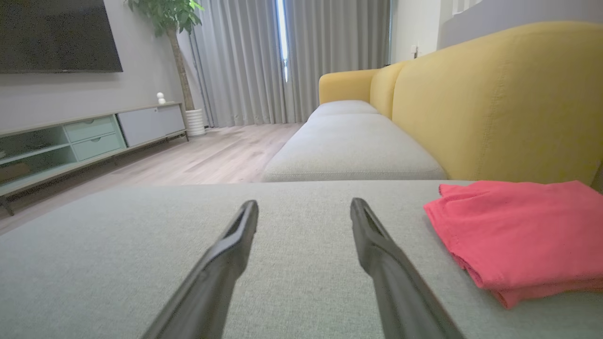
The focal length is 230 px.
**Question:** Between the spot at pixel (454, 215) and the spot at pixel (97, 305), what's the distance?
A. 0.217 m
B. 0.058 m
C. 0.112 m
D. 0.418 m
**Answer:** D. 0.418 m

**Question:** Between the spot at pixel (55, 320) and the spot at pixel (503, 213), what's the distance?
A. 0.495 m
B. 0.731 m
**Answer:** A. 0.495 m

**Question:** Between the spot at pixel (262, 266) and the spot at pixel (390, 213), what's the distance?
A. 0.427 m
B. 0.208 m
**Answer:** B. 0.208 m

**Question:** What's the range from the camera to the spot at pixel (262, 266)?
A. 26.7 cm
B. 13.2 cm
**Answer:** A. 26.7 cm

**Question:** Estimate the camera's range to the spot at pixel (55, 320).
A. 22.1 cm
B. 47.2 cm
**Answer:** A. 22.1 cm

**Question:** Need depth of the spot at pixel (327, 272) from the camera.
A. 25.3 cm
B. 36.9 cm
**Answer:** A. 25.3 cm

